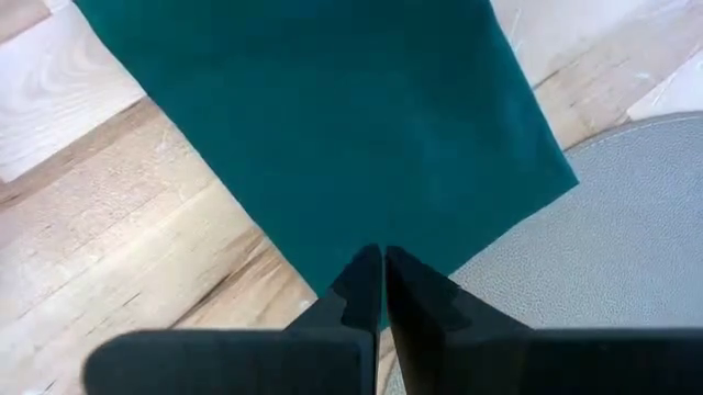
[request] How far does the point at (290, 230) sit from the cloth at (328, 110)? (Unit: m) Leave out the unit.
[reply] 0.054
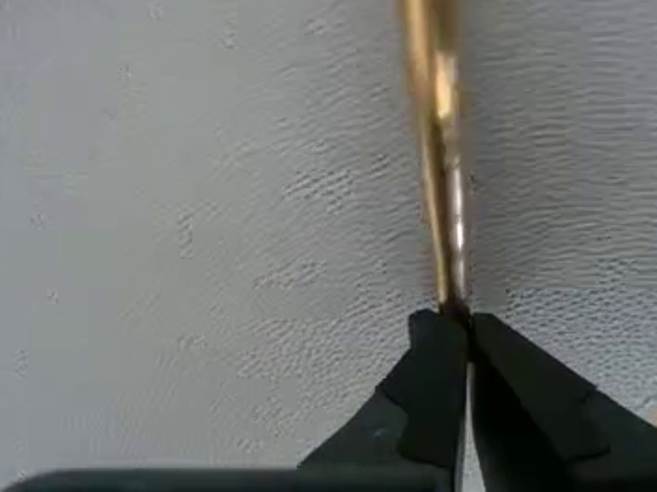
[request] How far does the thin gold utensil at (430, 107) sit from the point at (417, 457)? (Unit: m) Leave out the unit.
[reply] 0.062
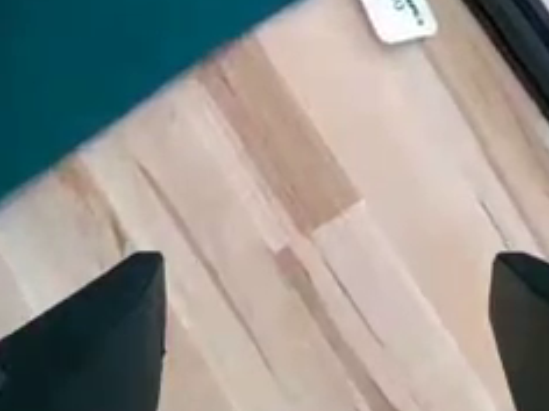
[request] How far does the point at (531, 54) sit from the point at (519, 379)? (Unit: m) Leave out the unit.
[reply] 0.262
